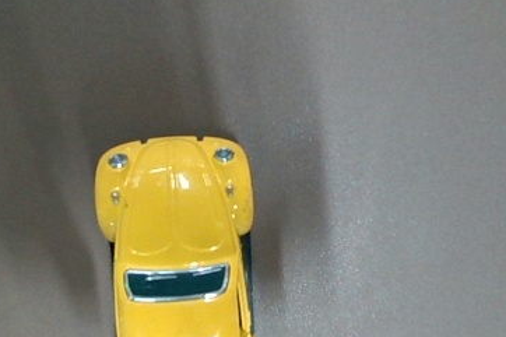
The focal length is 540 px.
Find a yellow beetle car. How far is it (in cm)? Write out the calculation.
Position in the image: (175, 202)
Endpoints: (115, 293), (250, 288)
Apparent size = √((250 − 115)² + (293 − 288)²) = 135 px
True size ≈ 3.6 cm
Distance = focal length × true size / apparent size = 540 × 3.6 / 135 = 14.4 cm
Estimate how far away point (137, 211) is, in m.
0.141
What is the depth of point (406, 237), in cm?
17.9
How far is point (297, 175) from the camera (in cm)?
17.1
